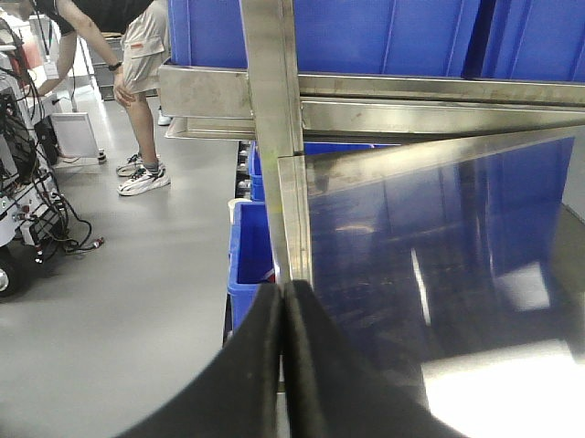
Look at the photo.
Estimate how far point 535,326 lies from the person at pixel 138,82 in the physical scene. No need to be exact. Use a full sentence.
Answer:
As the crow flies, the person at pixel 138,82 to point 535,326 is 2.2 metres.
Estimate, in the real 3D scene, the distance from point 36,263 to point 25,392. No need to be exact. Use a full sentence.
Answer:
A string stretched from point 36,263 to point 25,392 would measure 0.7 metres.
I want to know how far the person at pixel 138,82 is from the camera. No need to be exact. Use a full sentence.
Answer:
Along the camera's viewing axis, the person at pixel 138,82 is 2.2 metres out.
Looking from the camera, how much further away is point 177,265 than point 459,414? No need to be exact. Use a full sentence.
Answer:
The difference in camera distance, point 177,265 minus point 459,414, is 1.5 metres.
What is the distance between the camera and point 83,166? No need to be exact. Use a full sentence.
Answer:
The estimated depth of point 83,166 from the camera is 2.8 metres.
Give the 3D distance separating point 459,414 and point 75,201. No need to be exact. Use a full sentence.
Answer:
Point 459,414 and point 75,201 sit about 2.4 metres from each other.
